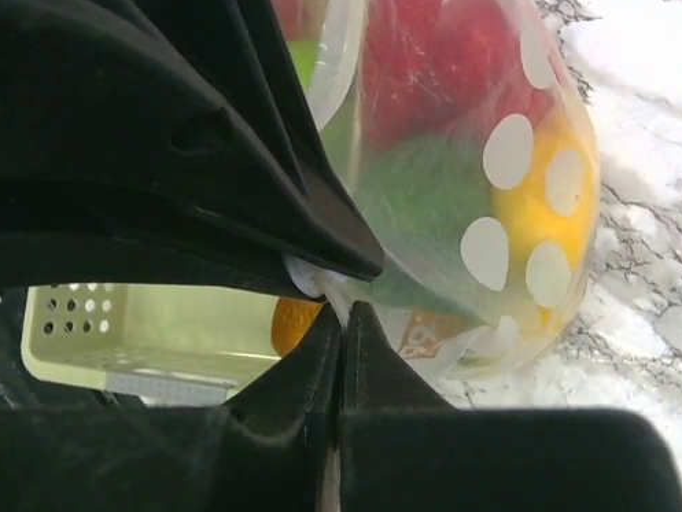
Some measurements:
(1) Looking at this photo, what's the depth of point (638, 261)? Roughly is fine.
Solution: 32 cm.
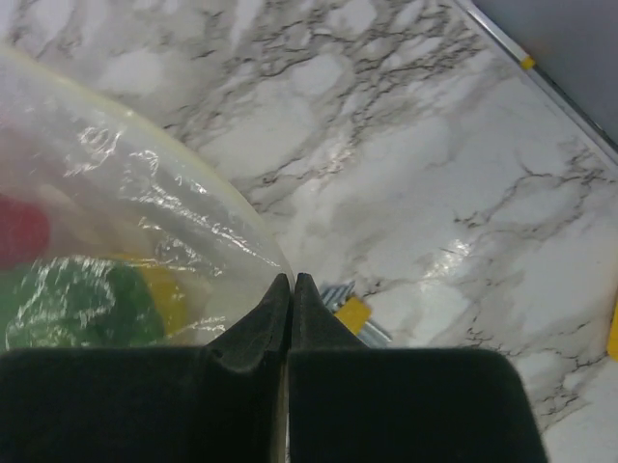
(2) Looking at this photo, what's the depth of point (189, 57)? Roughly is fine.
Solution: 25 cm.
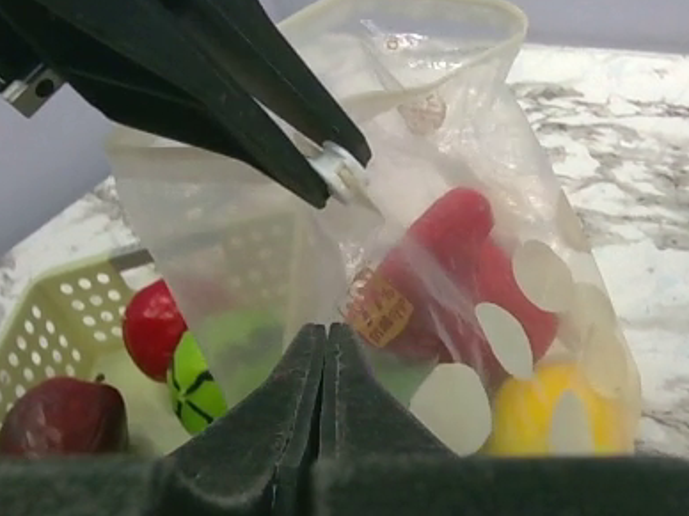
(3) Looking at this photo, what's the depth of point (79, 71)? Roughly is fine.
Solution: 18 cm.
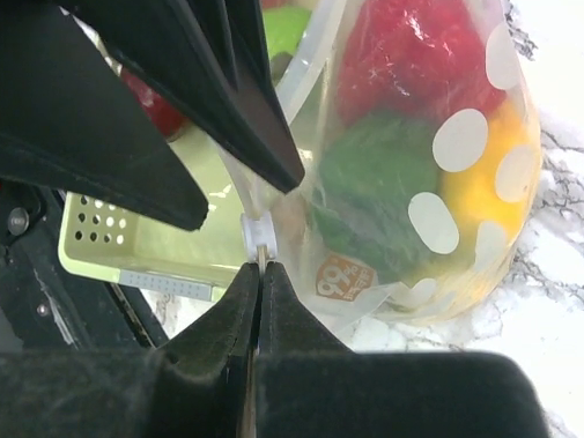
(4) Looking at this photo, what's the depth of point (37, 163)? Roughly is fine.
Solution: 10 cm.
